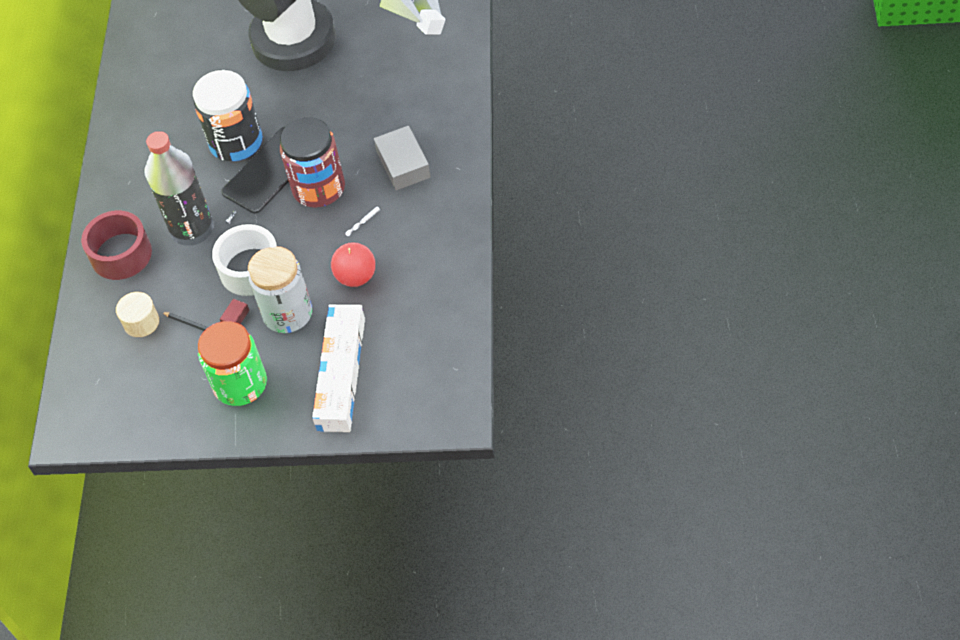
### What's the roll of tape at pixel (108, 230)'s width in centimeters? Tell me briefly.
Approximately 9 centimeters.

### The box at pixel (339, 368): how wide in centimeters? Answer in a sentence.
My estimate is 5 centimeters.

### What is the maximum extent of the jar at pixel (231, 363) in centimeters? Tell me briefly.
Roughly 12 centimeters.

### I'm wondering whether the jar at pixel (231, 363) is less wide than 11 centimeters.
yes

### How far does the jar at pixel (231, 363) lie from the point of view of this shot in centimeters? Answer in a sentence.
That's 208 centimeters.

